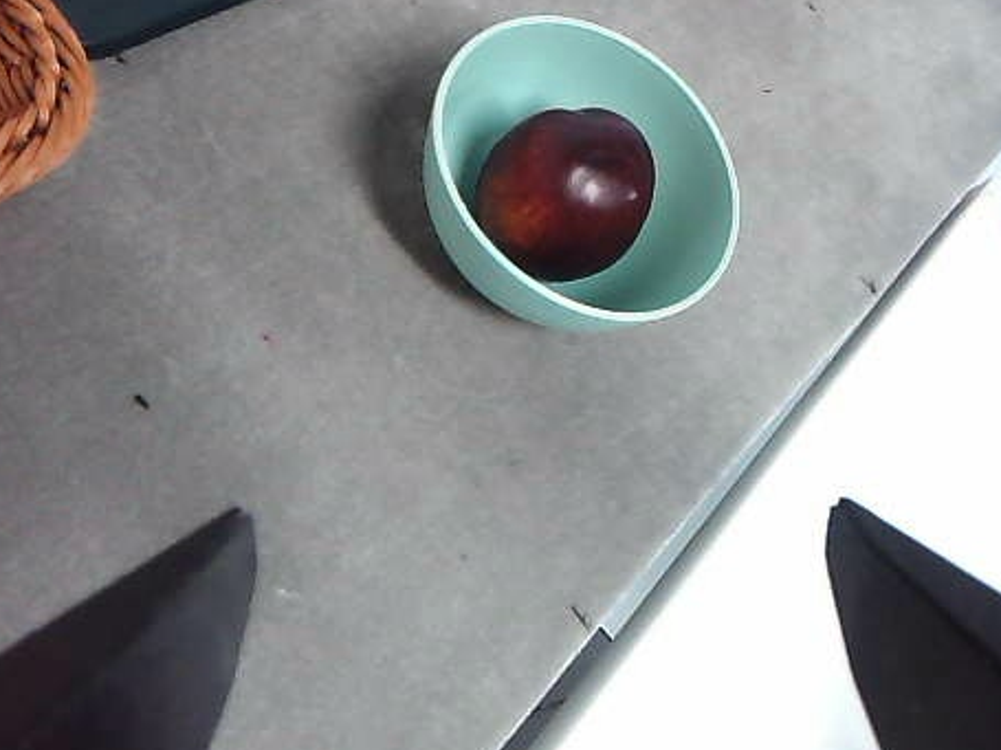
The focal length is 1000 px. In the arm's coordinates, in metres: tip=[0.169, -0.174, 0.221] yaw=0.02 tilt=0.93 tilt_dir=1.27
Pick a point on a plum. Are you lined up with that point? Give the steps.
Plum: at (566, 192)
Where the gripper would land if it went straight down: (279, 715)
Offset right in the image ≈ 0.068 m
Offset up in the image ≈ 0.163 m
Image right, in the arm's axes = (cos(yaw), sin(yaw)) = (cos(0.02), sin(0.02)) = (1.000, 0.020)
Image up, in the arm's axes = (-sin(yaw), cos(yaw)) = (-0.020, 1.000)
Move = offset right * image right + offset up * image up = 0.068 * (1.000, 0.020) + 0.163 * (-0.020, 1.000) = (0.065, 0.164) m
Target = tip + move = (0.169, -0.174) + (0.065, 0.164) = (0.234, -0.010) m
Distance to move = sqrt(0.065^2 + 0.164^2) = 0.176 m
Lined up (within 0.02 m)? 0.176 >= 0.02, so no
